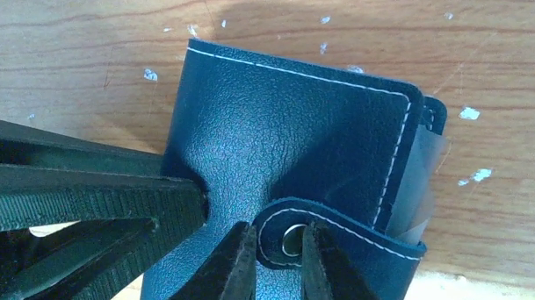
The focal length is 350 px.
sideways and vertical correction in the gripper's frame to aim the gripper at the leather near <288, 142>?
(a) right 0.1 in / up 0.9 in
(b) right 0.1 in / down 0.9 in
a

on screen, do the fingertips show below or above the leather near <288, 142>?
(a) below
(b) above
a

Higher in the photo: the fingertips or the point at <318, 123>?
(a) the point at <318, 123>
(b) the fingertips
a

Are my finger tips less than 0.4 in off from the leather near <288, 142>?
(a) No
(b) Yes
a

